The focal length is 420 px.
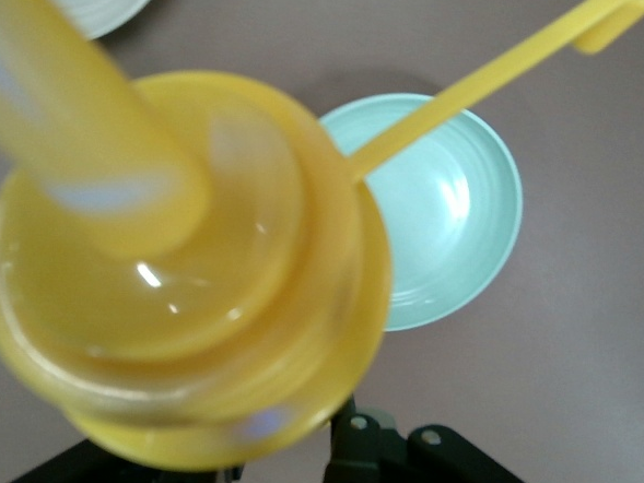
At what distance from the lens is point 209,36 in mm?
281

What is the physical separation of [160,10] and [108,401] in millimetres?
277

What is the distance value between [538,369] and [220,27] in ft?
1.427

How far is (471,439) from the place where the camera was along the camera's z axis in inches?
19.22

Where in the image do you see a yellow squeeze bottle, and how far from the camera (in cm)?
(179, 290), 7.4 cm

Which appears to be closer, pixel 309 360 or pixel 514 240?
pixel 309 360

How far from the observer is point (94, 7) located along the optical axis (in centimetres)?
25.9

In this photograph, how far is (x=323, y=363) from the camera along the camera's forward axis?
0.286 ft

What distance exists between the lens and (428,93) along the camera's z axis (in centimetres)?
30.3

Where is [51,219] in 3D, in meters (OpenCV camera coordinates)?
(-0.048, -0.004, 0.075)

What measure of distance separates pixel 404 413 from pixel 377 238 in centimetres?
42.0

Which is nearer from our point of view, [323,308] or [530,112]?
[323,308]

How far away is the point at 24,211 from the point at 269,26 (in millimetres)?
247

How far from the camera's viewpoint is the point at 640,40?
29.5 centimetres

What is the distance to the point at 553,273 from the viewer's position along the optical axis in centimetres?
38.4

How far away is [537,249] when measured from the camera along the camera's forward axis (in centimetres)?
37.1

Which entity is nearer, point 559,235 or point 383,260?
point 383,260

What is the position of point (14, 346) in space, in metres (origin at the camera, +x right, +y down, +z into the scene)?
(-0.052, 0.018, 0.071)
